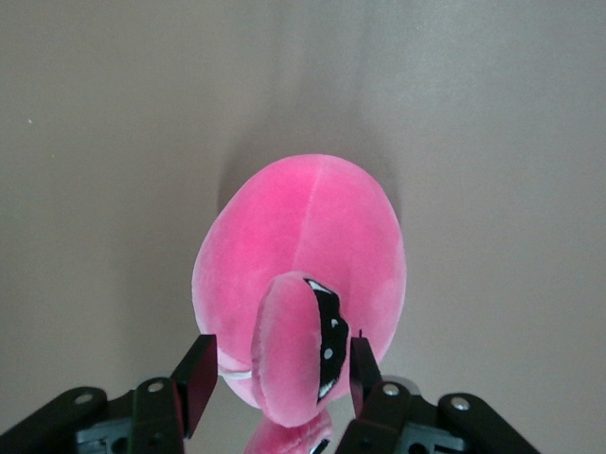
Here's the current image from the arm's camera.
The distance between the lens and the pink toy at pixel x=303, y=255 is 20 cm.
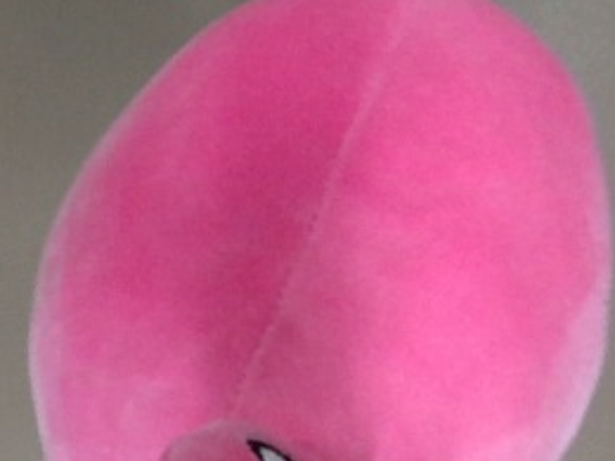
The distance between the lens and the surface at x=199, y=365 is 18 cm.
